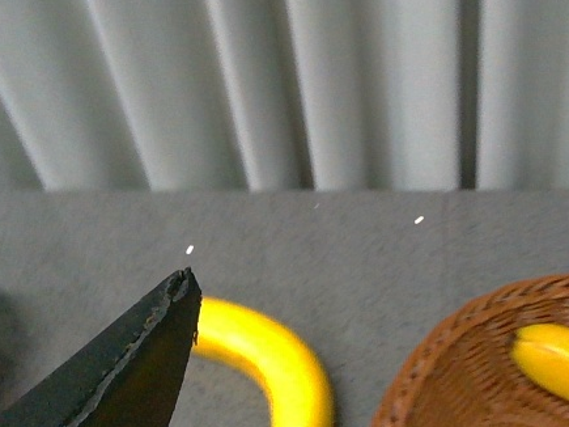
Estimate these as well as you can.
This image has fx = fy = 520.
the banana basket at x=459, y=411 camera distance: 312 mm
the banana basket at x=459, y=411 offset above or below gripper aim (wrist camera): down 215 mm
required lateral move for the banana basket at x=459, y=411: right
